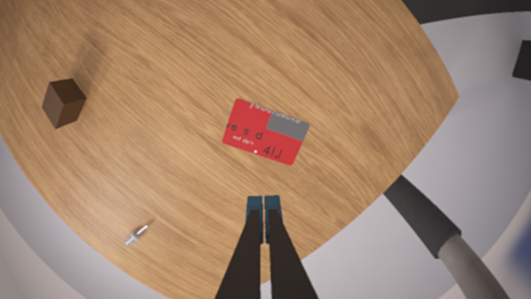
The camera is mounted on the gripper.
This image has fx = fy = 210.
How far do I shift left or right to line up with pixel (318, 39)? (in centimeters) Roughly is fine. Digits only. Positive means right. +6
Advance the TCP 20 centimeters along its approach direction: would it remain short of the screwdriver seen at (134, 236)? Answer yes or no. no
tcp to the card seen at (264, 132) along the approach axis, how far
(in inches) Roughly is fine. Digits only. 5
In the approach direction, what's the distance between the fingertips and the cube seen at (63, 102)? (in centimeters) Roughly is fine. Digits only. 8
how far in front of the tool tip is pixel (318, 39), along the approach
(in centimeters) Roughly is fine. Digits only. 12
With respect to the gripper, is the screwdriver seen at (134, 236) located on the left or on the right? left
